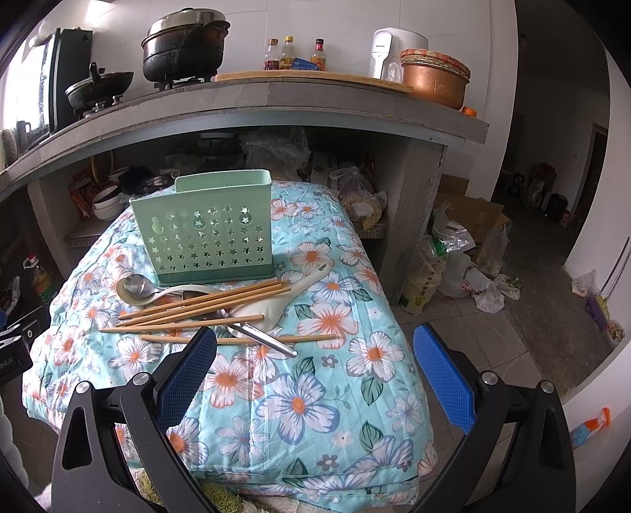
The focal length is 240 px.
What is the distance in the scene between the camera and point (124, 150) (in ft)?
2.882

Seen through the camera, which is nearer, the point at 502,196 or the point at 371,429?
the point at 371,429

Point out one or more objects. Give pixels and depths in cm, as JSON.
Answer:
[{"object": "white spoon", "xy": [271, 304], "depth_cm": 29.1}, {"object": "wooden chopsticks", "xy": [204, 306], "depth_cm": 27.6}, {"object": "metal spoon", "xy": [137, 286], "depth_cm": 27.4}, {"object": "green holder", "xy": [204, 233], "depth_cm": 29.0}]

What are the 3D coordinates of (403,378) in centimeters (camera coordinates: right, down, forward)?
(9.9, 12.9, 23.0)

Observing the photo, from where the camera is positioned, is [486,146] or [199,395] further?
[486,146]

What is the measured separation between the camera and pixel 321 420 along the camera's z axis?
0.624 ft

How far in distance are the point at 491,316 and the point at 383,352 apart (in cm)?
105.6

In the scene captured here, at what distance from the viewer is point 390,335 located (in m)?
0.279

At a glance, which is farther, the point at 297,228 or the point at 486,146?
the point at 486,146

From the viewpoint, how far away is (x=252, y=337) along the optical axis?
257 mm

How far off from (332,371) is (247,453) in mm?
123

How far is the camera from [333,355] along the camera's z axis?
253 mm

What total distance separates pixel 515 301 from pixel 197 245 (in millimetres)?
1523

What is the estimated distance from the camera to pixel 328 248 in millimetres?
392

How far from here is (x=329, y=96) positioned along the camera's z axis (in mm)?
441

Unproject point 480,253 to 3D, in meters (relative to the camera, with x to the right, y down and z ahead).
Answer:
(0.941, -0.043, 1.123)

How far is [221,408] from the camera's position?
189 mm

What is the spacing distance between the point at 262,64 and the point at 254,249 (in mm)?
942
